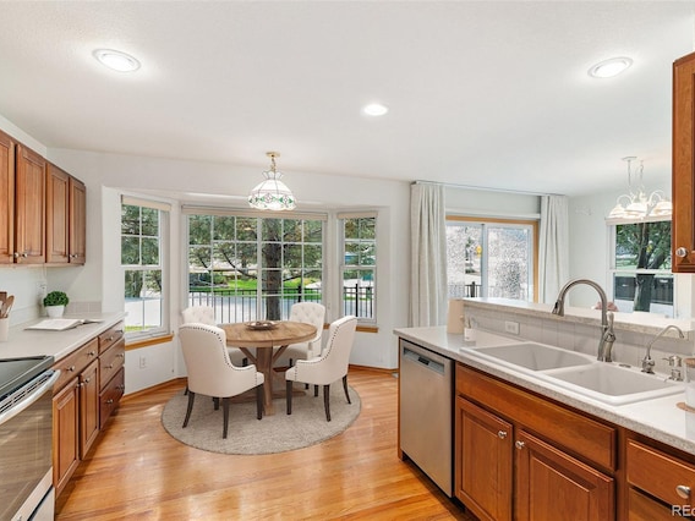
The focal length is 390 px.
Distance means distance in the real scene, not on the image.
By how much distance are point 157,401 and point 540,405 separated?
146 inches

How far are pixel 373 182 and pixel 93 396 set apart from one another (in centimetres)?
361

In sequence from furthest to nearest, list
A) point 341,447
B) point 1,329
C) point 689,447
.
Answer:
point 341,447 → point 1,329 → point 689,447

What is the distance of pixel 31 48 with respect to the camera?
1.95 meters

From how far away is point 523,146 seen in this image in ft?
11.6

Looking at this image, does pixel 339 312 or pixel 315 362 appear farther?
pixel 339 312

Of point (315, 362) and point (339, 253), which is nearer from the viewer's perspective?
point (315, 362)

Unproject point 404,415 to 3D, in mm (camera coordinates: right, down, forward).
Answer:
(401, 1083, 2699)

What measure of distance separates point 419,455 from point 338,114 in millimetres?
2406

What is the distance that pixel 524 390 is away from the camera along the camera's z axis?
1697 mm

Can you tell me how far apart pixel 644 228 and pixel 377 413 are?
15.8 feet

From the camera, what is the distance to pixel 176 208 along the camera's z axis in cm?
470

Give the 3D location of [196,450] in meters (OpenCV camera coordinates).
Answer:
(-1.14, 1.44, 2.97)

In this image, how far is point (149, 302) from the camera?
4498 millimetres

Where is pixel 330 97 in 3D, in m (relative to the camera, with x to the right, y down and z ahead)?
(-0.10, -1.05, 2.49)

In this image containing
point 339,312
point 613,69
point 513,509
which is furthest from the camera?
point 339,312

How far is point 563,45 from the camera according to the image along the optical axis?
185 centimetres

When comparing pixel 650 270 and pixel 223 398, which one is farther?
pixel 650 270

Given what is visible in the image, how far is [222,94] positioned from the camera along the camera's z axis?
2473 millimetres

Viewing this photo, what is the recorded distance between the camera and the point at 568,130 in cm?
310

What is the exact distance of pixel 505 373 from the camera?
1775mm

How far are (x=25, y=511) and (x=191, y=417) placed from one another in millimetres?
1869

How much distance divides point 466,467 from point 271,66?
241 centimetres
